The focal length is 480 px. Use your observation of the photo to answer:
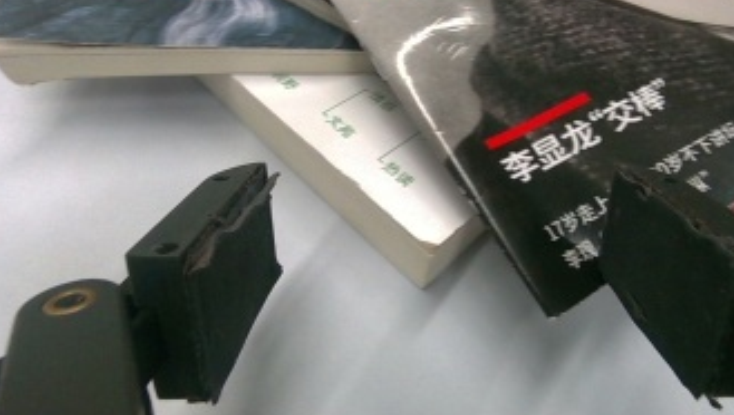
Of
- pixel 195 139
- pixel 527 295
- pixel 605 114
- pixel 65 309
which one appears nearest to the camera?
pixel 65 309

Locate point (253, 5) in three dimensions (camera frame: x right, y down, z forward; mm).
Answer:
(-31, -56, 135)

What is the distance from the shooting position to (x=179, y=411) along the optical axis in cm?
10.1

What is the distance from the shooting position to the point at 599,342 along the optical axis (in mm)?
114

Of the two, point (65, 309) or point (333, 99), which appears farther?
point (333, 99)

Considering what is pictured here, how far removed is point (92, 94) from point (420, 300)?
0.371 feet

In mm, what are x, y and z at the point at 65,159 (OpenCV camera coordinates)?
(-80, -13, 134)

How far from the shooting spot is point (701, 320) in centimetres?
6.3

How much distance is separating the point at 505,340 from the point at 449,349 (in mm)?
14

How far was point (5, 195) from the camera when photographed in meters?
0.127

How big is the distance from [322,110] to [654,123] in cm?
7.8

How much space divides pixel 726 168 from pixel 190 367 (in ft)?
0.343

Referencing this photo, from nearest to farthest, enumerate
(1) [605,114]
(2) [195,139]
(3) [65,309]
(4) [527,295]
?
(3) [65,309], (1) [605,114], (4) [527,295], (2) [195,139]

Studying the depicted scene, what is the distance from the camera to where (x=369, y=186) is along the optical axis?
4.43 inches

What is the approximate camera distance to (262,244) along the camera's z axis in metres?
0.087

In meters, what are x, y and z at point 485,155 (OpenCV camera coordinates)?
(0.026, -0.012, 0.104)

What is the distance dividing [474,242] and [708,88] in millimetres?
65

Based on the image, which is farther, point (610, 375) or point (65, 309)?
point (610, 375)

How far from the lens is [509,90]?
0.106 meters

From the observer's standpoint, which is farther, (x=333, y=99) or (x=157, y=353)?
(x=333, y=99)

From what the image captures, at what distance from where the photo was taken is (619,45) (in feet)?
0.352

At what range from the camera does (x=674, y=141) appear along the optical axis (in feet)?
0.312

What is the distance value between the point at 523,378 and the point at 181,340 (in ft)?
0.250
